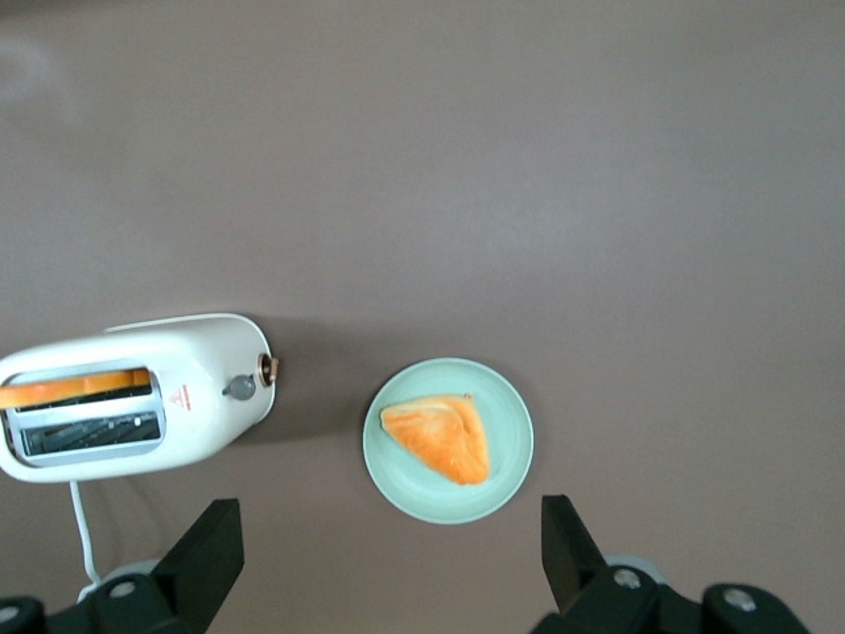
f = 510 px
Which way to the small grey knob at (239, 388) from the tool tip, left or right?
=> left
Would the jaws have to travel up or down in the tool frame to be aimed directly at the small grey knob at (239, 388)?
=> down
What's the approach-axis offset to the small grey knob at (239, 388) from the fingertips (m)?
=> 0.308
